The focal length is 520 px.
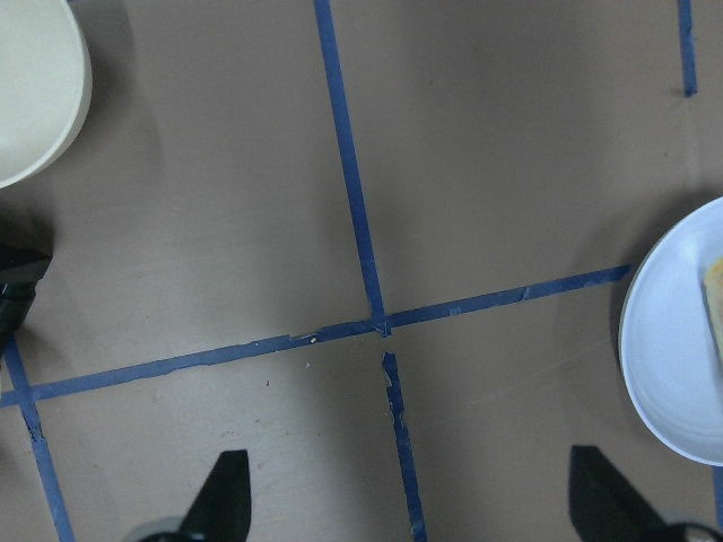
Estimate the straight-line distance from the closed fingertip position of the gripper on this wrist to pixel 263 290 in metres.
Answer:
0.206

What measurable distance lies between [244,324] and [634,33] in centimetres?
32.7

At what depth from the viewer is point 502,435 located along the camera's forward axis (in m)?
0.380

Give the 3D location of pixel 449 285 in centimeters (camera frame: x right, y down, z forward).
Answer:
(5.7, 1.0, 35.9)

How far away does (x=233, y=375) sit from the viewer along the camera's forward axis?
350 mm

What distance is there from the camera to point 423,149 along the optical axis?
0.345 metres

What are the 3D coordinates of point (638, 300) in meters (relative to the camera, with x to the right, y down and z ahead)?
(0.191, 0.022, 0.366)

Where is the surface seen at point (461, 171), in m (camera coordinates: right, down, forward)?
(0.064, -0.066, 0.350)

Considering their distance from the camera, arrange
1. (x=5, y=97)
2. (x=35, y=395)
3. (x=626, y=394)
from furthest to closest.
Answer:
(x=626, y=394)
(x=35, y=395)
(x=5, y=97)

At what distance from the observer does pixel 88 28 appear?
0.312 meters

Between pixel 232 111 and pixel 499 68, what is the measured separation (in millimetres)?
176

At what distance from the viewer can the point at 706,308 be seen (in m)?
0.381

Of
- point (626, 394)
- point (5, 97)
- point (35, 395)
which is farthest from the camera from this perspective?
point (626, 394)

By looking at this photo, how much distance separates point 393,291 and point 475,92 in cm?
14.3

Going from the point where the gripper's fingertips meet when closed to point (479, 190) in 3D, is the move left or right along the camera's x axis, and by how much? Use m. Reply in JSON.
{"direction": "right", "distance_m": 0.064}

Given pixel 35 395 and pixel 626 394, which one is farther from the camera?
pixel 626 394

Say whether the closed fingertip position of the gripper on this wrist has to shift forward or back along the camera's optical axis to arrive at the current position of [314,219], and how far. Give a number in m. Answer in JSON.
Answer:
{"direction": "forward", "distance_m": 0.182}

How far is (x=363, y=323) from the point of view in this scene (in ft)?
1.167

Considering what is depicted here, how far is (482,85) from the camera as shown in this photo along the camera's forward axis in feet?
1.127

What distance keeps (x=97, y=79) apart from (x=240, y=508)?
11.20 inches

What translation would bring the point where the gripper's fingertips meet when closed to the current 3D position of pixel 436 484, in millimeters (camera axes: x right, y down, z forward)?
(39, 98, 218)

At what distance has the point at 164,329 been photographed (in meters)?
0.340

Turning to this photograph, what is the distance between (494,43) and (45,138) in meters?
0.283

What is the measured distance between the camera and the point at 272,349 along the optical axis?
351 millimetres

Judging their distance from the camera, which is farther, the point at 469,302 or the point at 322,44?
the point at 469,302

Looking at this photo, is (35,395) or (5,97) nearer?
(5,97)

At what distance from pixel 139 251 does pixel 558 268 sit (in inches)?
11.09
